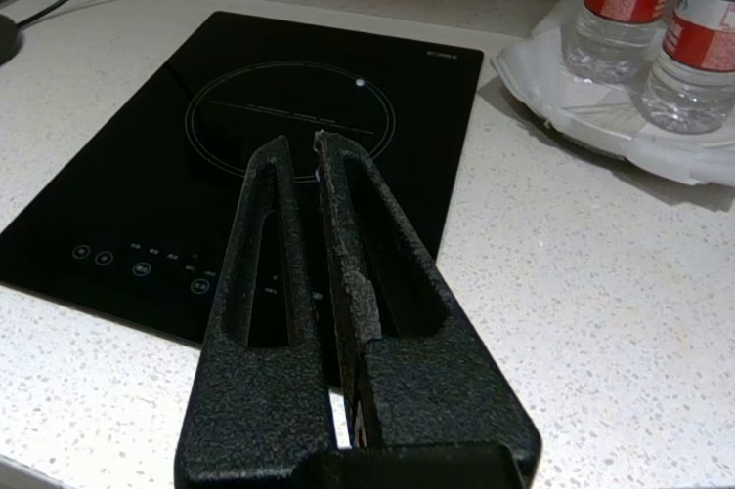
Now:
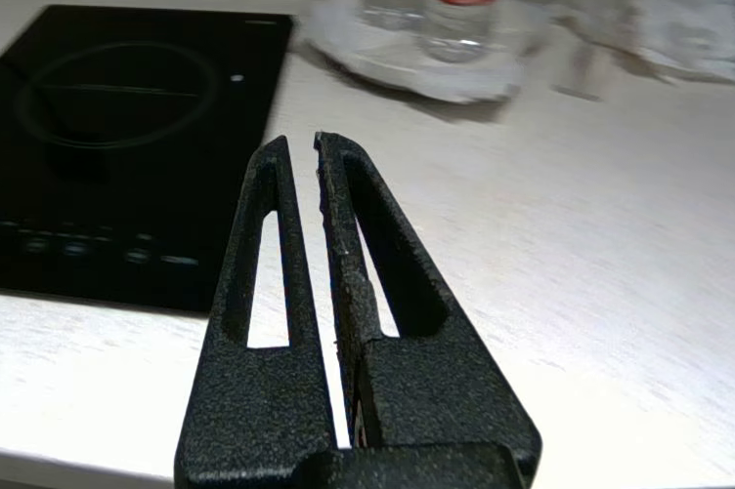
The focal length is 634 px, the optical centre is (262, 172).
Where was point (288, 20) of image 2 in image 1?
[478, 56]
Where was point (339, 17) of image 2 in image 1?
[542, 63]
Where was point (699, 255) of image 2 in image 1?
out of view
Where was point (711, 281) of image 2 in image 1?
out of view
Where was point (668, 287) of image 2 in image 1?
out of view
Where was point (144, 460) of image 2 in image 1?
out of view
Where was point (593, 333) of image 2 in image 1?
out of view
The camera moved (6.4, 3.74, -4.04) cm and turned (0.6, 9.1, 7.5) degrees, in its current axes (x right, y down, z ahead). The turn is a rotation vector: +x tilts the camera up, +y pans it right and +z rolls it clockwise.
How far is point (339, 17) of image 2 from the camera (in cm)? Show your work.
Same point in image 1: (542, 63)
Lens distortion: small
Without the rotation = (542, 63) rotated by (-0.6, -9.1, -7.5) degrees = (414, 48)
Parallax in x = 414 − 339 = 75 px
Pixels from centre = 414 − 262 = 152 px
Depth = (focal length × move right − pixels from centre × move ahead) ÷ parallax = (634 × 6.4 − 152 × (-4.04)) ÷ 75 = (4057.6 − (-614.08)) ÷ 75 = 4671.68 ÷ 75 = 62.3 cm
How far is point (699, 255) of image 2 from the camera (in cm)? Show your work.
Same point in image 1: out of view, so can't triangulate
Estimated depth ≈ 43.1 cm
